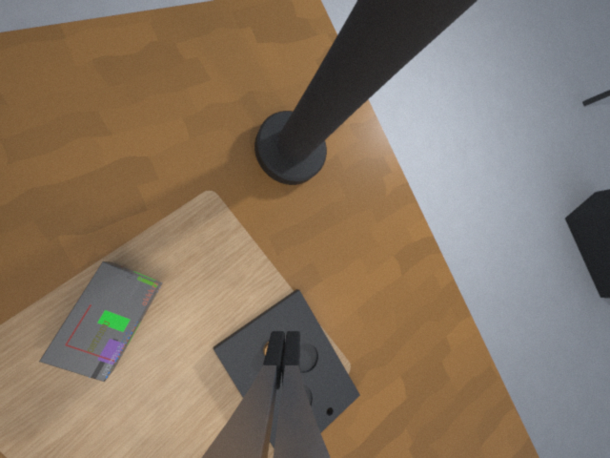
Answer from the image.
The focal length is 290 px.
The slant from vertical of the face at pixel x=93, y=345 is 90 deg.
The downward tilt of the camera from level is 68 deg.
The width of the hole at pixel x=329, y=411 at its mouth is 9 mm.
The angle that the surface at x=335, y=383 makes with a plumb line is 90 deg.
